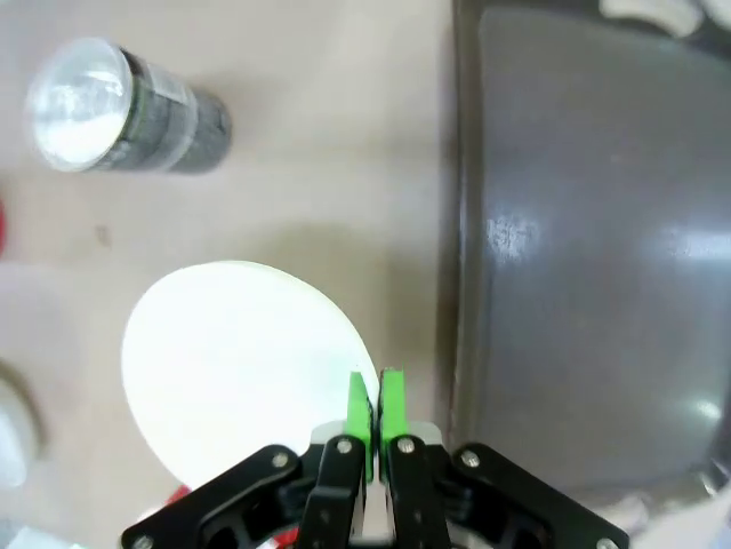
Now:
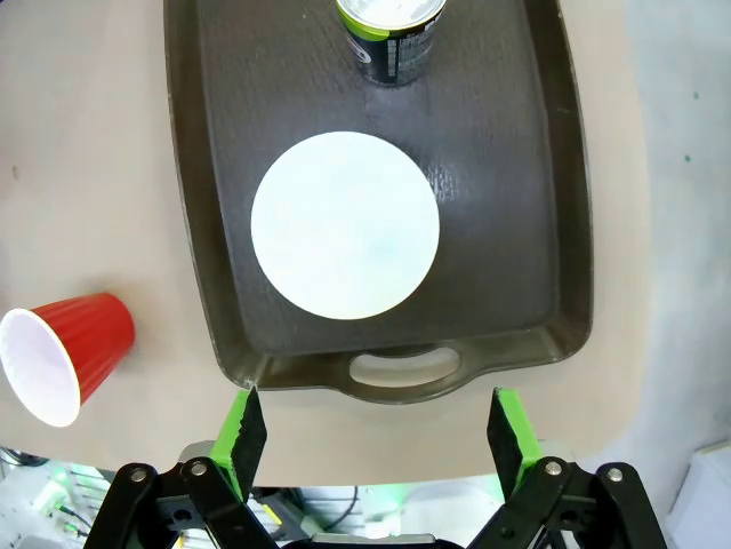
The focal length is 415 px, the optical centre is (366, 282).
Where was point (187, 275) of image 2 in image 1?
hidden
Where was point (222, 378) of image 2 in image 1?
hidden
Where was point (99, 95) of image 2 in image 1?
[295, 166]
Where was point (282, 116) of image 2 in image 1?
[575, 277]
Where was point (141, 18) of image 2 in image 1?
[380, 67]
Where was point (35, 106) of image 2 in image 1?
hidden
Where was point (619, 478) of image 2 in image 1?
on the gripper
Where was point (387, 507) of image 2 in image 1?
out of view
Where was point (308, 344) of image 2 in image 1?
hidden
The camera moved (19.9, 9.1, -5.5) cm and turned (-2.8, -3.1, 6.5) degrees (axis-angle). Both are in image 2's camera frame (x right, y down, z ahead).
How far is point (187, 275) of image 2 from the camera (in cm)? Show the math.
Same point in image 1: hidden, so can't triangulate
Depth ~ 32.1 cm
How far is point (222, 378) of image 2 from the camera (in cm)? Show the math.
Same point in image 1: hidden, so can't triangulate
Depth ~ 34.3 cm
